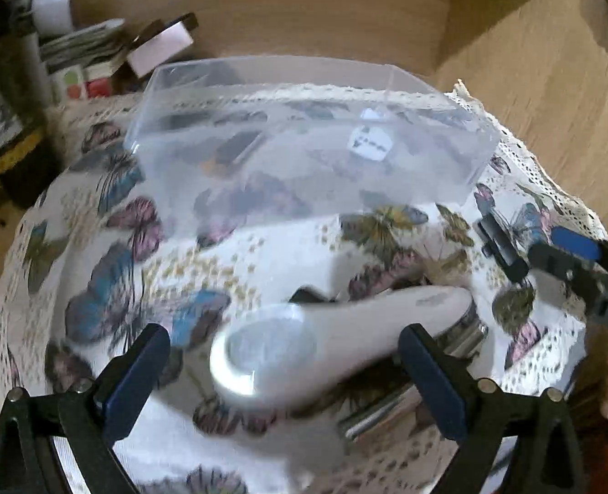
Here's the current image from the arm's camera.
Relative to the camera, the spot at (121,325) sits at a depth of 4.8 in.
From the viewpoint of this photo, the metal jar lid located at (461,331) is 5.7 in away.
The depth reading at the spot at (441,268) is 7.0 in.
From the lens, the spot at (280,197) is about 6.4 in away.
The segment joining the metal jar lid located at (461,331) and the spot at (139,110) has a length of 9.1 in.
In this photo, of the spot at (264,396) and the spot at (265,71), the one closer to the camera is the spot at (264,396).
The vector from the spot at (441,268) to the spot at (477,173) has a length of 4.0 in.
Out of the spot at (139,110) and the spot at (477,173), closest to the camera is the spot at (139,110).
